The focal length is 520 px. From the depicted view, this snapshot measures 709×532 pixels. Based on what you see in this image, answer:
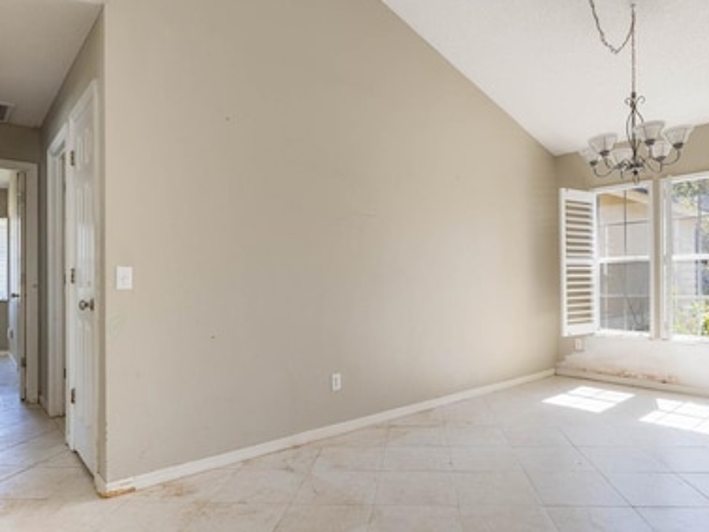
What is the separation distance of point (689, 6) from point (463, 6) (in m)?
1.50

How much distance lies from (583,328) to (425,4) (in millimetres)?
3461

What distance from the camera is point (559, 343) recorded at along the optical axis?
5610 millimetres

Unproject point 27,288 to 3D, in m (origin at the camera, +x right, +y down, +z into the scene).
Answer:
(-2.79, 0.20, 4.56)

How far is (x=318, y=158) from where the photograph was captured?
3.60m

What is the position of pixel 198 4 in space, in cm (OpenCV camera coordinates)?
(-89, -150, 304)

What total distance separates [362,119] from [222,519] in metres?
2.77

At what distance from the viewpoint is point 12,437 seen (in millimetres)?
3678

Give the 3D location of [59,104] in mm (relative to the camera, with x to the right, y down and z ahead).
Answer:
(-2090, -1149, 3798)

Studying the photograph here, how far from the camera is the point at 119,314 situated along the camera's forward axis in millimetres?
2734

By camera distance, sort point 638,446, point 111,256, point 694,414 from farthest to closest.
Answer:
1. point 694,414
2. point 638,446
3. point 111,256

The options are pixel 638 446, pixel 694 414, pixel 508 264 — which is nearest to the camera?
pixel 638 446

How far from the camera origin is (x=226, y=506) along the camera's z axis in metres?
2.55

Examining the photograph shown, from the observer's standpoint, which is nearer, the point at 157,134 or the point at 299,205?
the point at 157,134

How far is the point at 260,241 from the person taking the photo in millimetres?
3283

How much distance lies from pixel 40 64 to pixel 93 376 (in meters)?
2.01

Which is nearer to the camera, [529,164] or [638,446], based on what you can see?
[638,446]

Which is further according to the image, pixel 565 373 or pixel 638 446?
pixel 565 373

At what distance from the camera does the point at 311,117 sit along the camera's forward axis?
3.56 meters

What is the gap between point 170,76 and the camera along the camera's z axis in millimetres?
2927

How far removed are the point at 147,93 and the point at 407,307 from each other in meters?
2.36

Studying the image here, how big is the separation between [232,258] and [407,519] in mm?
1747

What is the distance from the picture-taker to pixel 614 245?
17.7 feet
